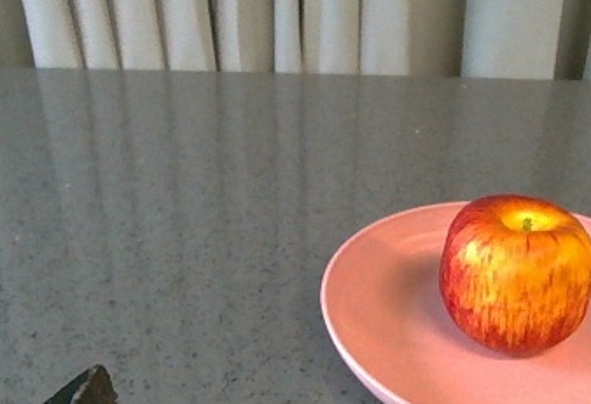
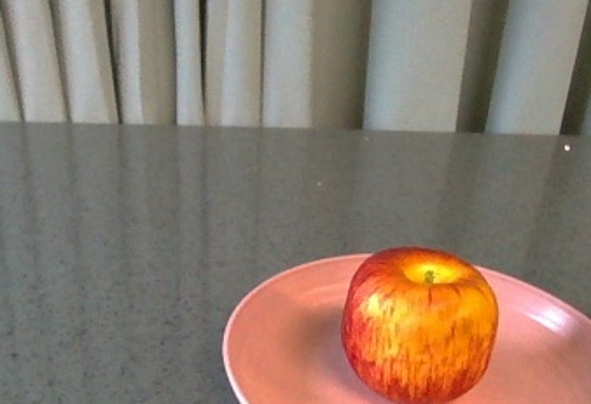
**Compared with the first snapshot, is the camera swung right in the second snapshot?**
yes

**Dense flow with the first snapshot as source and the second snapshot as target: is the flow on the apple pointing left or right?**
left

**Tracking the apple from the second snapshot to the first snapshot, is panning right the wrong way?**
no

